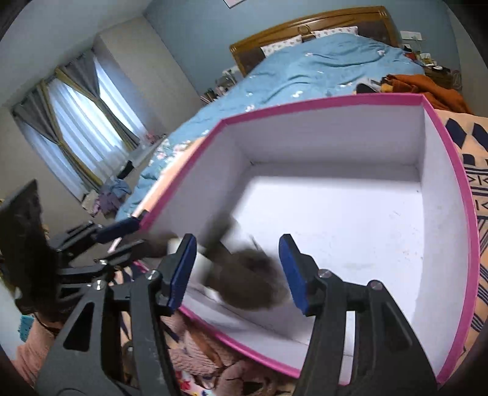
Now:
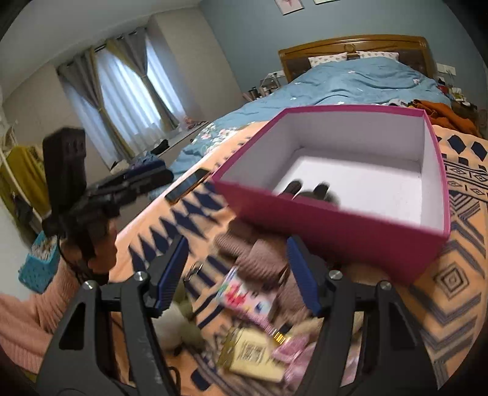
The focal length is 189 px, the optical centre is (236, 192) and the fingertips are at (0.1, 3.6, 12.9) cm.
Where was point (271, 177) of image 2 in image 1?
[217, 213]
